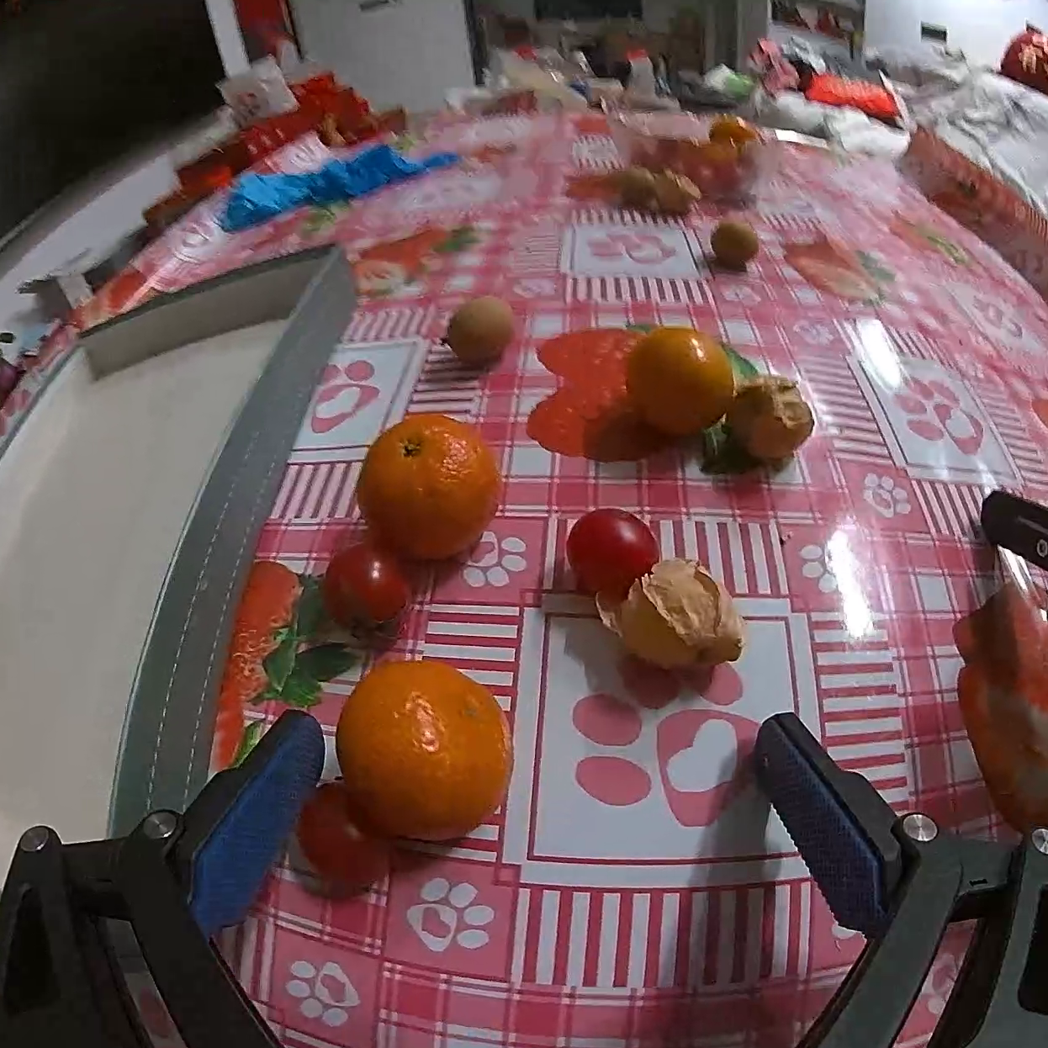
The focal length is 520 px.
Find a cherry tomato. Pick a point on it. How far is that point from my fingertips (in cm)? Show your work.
Where the fingertips would meet: pixel (535, 702), depth ≈ 13.1 cm
Cherry tomato: pixel (365, 592), depth ≈ 12.3 cm
Ahead = object depth - fingertip depth = 12.3 - 13.1 = -0.8 cm
Right of the fingertips ≈ -4.2 cm
Down from the fingertips ≈ -2.8 cm
Distance = √(ahead² + right² + down²) = √((-0.8)² + (-4.2)² + (-2.8)²) = 5.1 cm
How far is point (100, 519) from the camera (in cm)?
16.9
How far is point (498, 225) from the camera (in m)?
0.27
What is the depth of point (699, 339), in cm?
14.1
